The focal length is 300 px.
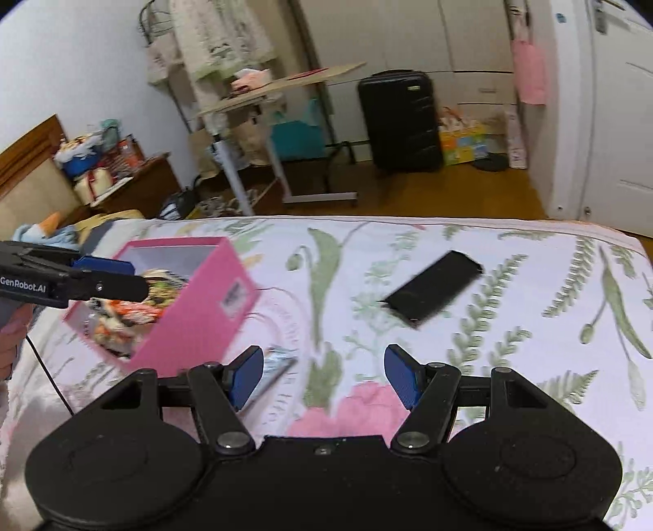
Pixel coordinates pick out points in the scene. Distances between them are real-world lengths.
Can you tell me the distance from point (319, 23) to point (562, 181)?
1366 mm

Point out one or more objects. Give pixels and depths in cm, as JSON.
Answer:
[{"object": "floral bedsheet", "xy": [530, 367], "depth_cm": 24.4}, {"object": "pink open-topped cardboard box", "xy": [196, 310], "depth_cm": 33.5}]

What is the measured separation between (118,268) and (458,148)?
5.333 feet

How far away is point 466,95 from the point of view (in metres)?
1.251

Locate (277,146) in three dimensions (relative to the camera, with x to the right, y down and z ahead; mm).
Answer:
(-236, -700, 1439)

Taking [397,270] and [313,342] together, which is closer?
[313,342]

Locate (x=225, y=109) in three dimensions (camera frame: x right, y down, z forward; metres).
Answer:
(-0.344, -0.607, 0.903)

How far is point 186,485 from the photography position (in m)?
0.041

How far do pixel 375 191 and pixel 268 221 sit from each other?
96.2 centimetres

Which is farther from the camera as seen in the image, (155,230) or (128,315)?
(155,230)

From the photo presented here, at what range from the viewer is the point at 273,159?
4.399 feet

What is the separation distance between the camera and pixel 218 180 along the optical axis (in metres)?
1.878

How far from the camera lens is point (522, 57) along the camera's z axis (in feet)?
2.483

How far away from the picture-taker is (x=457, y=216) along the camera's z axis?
1157mm

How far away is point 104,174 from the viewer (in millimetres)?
1120

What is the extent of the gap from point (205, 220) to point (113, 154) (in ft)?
3.448

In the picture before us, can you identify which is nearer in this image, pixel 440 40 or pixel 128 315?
pixel 128 315

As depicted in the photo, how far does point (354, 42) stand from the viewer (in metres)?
1.201
